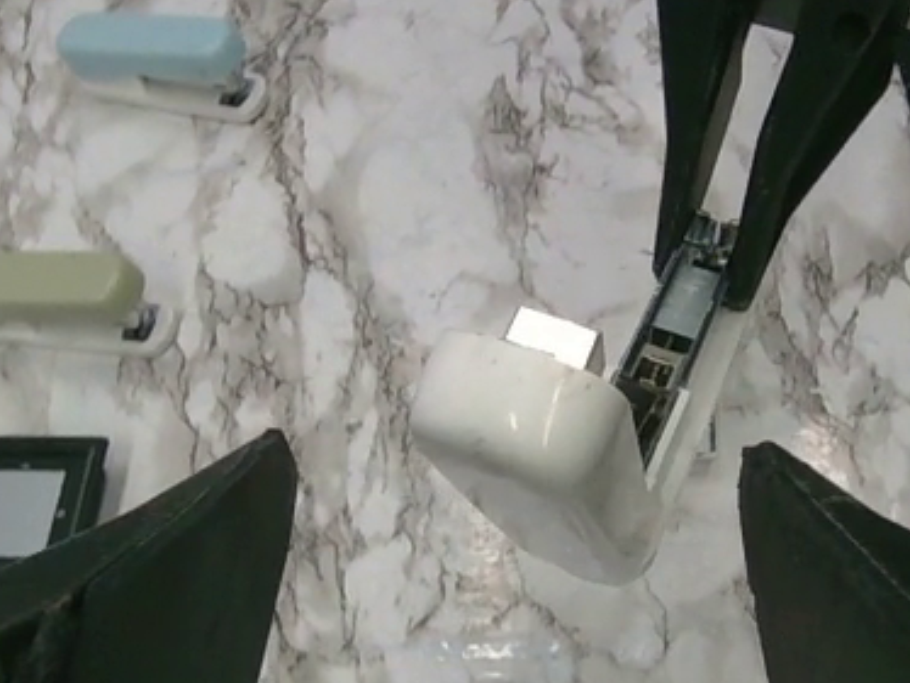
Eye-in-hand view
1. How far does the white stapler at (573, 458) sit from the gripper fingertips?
I'd put it at 2.5 cm.
